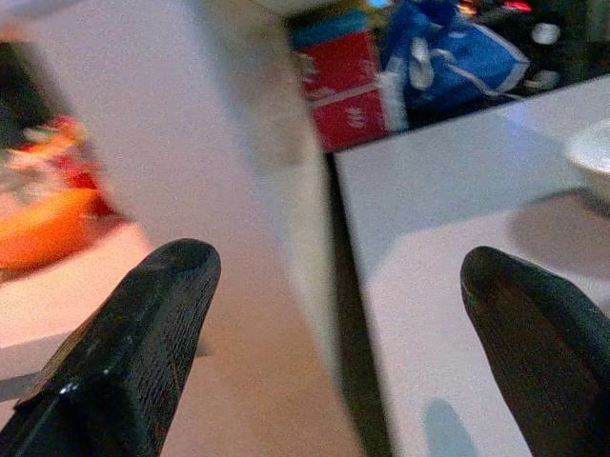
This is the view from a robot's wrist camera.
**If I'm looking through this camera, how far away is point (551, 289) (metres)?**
0.071 metres

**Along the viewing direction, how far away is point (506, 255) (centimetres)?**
8.7 centimetres

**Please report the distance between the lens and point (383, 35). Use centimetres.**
82.7 centimetres

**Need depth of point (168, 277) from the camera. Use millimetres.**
75 millimetres

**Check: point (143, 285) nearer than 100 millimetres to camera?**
yes

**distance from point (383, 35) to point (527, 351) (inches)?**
34.6 inches

